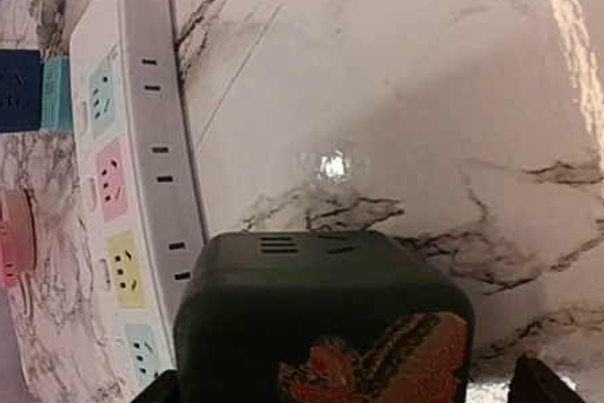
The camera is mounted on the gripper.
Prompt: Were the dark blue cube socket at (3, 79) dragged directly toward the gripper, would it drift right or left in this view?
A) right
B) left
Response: A) right

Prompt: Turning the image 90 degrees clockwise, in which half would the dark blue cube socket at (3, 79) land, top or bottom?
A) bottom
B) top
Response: B) top

